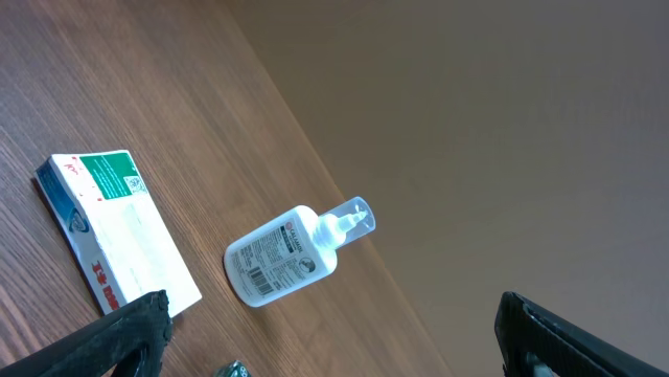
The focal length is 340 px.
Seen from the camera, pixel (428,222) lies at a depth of 61.7 cm.
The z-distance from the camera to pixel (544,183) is 54.6 cm.
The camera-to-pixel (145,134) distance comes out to 30.5 cm.
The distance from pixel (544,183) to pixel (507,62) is 20.2 cm.
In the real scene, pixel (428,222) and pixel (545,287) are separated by 23.1 cm, point to point.
